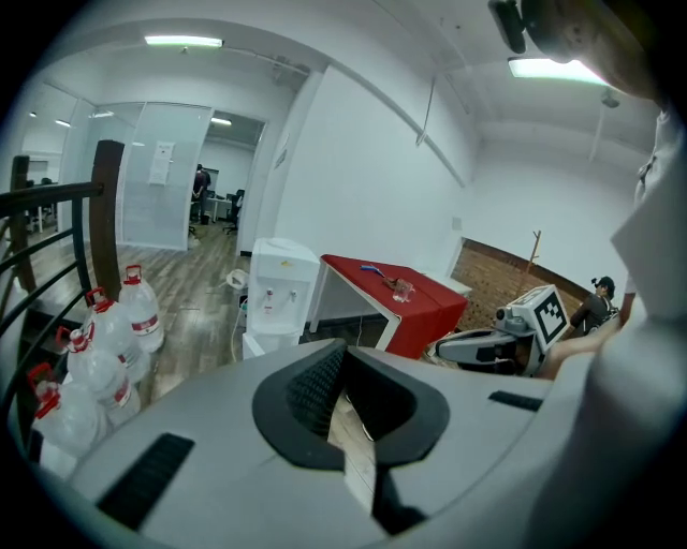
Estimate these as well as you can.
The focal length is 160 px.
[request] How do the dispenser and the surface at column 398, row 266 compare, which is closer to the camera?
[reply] dispenser
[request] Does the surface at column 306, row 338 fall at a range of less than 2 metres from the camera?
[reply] Yes.
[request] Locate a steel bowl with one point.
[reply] Steel bowl not visible.
